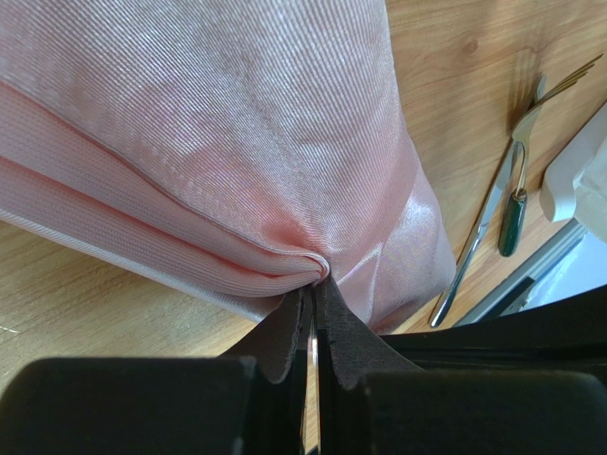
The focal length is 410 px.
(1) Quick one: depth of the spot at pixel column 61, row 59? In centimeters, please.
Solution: 7.0
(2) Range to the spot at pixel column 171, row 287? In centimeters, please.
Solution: 11.5
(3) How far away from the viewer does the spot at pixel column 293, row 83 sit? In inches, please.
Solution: 3.9
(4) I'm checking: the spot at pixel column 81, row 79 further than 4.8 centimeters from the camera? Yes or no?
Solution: yes
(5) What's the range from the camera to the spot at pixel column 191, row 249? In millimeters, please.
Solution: 107
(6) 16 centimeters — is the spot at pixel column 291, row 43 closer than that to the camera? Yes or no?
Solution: yes
